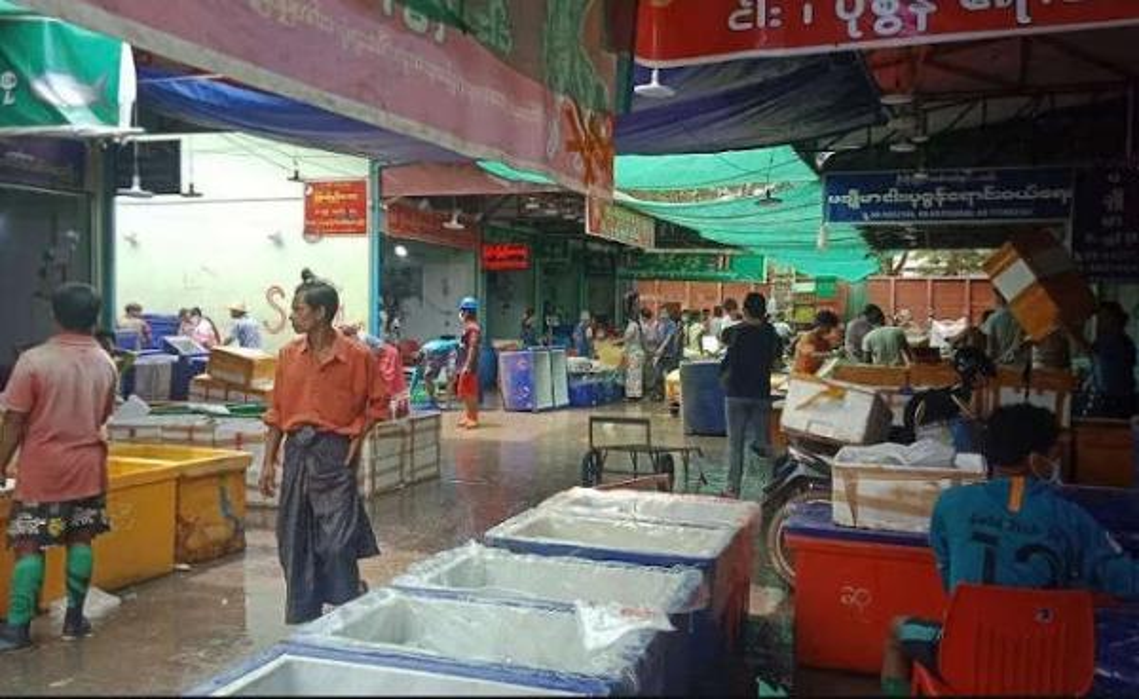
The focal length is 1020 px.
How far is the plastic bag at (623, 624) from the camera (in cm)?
270.9
